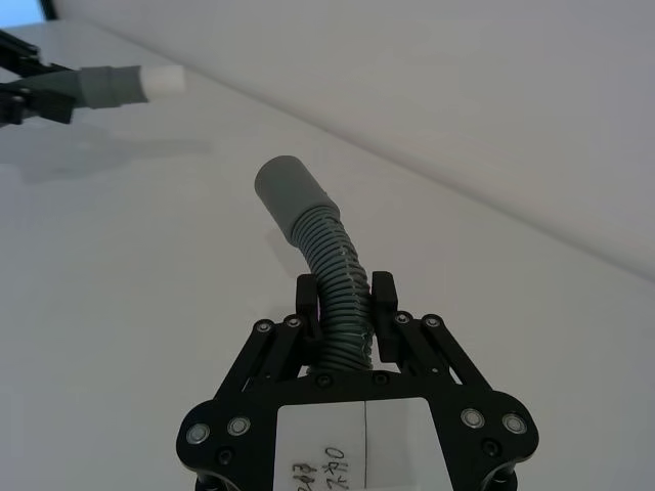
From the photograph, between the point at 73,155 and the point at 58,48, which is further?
the point at 58,48

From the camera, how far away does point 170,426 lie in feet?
0.741

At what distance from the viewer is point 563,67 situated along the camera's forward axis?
30.8 centimetres

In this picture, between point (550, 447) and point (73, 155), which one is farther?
point (73, 155)

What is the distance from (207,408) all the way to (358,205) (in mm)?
262

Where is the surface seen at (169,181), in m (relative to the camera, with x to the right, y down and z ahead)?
(-0.140, -0.056, 0.352)

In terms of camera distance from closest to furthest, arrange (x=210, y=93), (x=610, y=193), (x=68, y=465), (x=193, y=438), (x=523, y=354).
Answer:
(x=193, y=438) → (x=68, y=465) → (x=523, y=354) → (x=610, y=193) → (x=210, y=93)

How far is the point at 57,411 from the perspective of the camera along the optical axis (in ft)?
0.747

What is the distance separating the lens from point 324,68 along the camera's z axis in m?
0.407

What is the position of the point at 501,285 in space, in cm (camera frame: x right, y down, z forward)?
(13.3, 3.1, 30.8)

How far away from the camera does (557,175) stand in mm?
363

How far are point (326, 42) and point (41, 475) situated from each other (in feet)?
1.288

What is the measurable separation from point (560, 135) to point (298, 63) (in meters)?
0.263

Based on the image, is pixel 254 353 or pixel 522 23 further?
pixel 522 23

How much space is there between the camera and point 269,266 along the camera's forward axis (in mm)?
302

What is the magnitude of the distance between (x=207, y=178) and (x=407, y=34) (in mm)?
215

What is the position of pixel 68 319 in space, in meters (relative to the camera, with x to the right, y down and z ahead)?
(-0.172, 0.049, 0.262)

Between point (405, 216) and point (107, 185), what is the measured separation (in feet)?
0.849

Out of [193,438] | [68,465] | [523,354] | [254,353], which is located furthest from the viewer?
[523,354]

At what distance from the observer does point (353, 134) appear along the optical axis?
43.0 cm

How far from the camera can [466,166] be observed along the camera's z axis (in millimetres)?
393

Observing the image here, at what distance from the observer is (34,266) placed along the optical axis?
288 mm

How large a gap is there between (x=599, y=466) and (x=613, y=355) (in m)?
0.081
